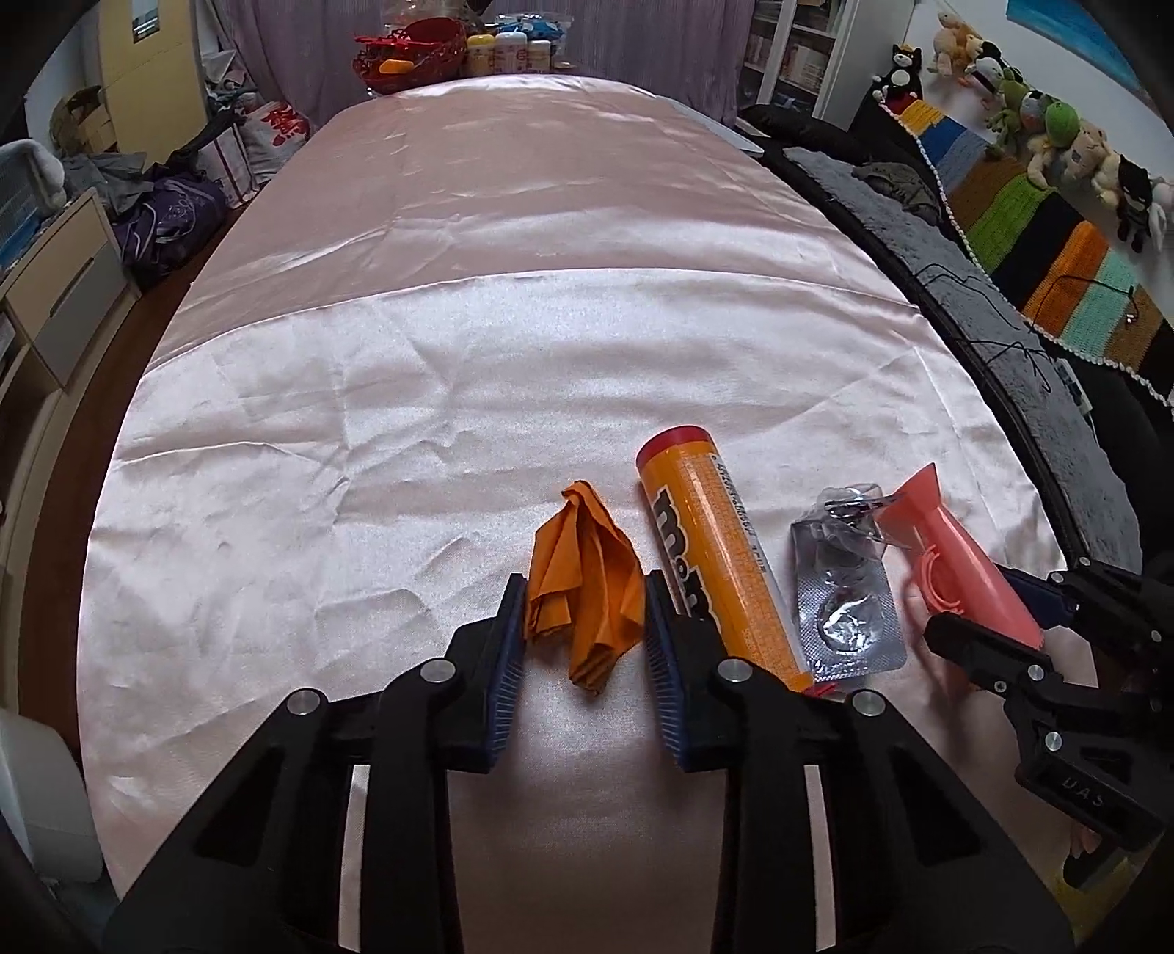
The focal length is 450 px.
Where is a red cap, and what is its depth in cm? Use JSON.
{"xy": [679, 435], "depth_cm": 13.9}
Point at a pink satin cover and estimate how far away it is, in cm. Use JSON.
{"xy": [495, 282], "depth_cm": 20.7}
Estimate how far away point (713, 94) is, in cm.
153.4
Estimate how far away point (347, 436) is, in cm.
15.7
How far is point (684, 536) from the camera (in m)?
0.126
